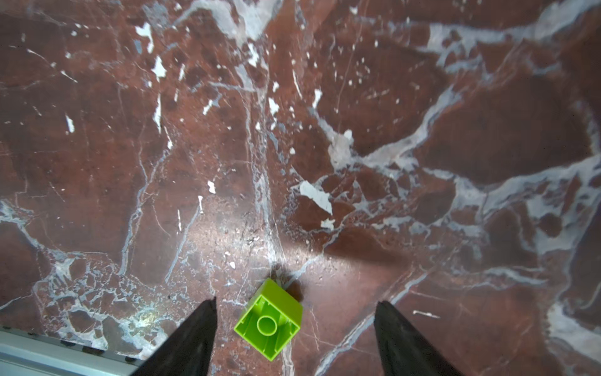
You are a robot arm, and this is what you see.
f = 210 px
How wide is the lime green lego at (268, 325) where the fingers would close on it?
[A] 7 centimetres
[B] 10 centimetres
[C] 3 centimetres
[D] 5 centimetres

[C]

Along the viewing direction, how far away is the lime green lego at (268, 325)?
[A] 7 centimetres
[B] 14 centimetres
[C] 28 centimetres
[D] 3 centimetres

[B]

